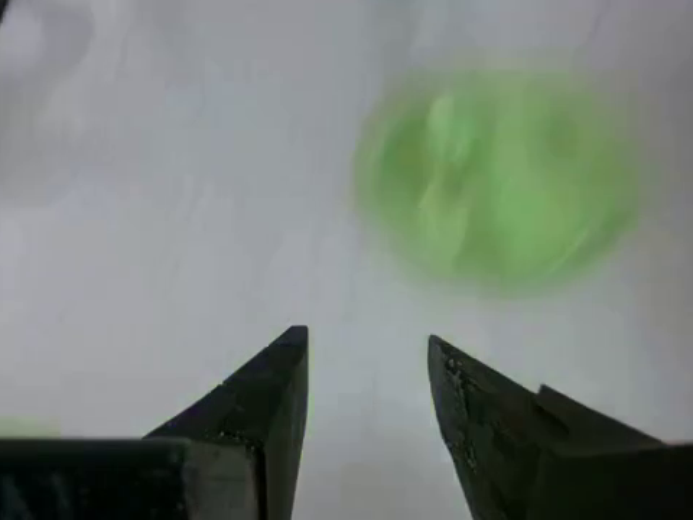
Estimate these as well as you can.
<question>For this image, is the blurred green plate located at x=497, y=182 less than 190 mm away from the camera?</question>
<answer>no</answer>
<question>For this image, is point x=217, y=187 less than 490 mm away from the camera?</question>
<answer>yes</answer>
<question>For this image, is point x=175, y=123 less than 100 mm away from the camera?</question>
<answer>no</answer>
<question>For this image, is point x=383, y=254 less than 600 mm away from the camera?</question>
<answer>yes</answer>
<question>For this image, is point x=126, y=74 less than 700 mm away from the camera?</question>
<answer>yes</answer>
<question>For this image, is point x=477, y=327 less than 120 mm away from the camera?</question>
<answer>no</answer>
<question>how far away is point x=305, y=136 from the camera in this shot
Roughly is fine. Answer in a sentence.</question>
<answer>I'd say 305 mm.</answer>
<question>distance camera point x=465, y=282
Roughly is fine. Tell me briefly.</question>
<answer>256 mm.</answer>
